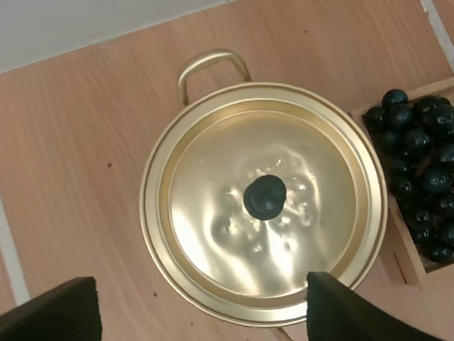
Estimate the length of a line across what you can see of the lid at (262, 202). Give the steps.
Actual size ≈ 17.1 cm
Edges: (160, 269), (364, 136)
Apparent size = sqrt((364 - 160)^2 + (269 - 136)^2) = 244 px
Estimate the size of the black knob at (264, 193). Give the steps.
Actual size ≈ 3.1 cm
Edges: (264, 175), (264, 220)
Apparent size = 220 - 175 = 45 px
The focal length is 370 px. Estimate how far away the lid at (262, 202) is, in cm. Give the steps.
Distance = focal length * actual size / apparent size = 370 * 17.1 / 244 = 25.9 cm
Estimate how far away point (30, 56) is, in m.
0.334
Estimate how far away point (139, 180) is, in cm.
33.0
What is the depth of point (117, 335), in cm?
31.0
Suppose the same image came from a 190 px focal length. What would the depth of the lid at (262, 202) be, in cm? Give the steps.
Distance = focal length * actual size / apparent size = 190 * 17.1 / 244 = 13.3 cm
